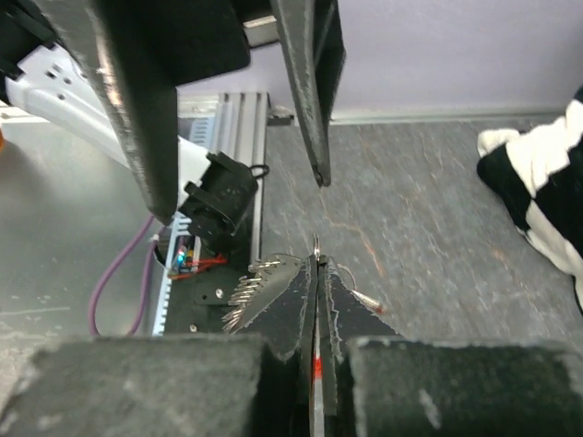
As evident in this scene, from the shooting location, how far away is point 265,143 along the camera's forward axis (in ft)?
2.226

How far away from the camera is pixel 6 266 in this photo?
57.5 centimetres

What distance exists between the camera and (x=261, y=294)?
20.16 inches

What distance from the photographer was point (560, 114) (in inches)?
28.12

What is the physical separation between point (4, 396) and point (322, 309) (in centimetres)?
54.0

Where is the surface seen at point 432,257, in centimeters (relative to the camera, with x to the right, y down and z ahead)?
(19.6, 5.5, 54.1)

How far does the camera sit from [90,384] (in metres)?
0.033

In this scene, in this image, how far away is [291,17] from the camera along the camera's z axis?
4.85 inches

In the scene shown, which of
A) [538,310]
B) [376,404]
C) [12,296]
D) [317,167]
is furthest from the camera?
[12,296]

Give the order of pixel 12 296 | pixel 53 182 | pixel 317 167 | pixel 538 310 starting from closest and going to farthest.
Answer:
1. pixel 317 167
2. pixel 538 310
3. pixel 12 296
4. pixel 53 182

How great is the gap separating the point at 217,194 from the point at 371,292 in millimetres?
235

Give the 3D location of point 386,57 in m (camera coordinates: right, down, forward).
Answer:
(0.165, -0.277, 0.673)

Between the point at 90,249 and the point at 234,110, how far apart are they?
0.329 meters

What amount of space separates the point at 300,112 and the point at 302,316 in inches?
2.72

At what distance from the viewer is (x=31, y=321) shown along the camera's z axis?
52.8 centimetres

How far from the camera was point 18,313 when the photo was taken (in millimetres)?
535

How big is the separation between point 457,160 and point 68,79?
1.762 feet

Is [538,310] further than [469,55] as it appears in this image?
No

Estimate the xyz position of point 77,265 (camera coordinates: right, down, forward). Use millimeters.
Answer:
(-293, 64, 569)

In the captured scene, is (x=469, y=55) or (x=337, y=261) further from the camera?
(x=469, y=55)

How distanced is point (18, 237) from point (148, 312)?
0.239m

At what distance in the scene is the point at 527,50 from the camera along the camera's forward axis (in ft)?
2.129

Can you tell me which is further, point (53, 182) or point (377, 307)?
point (53, 182)
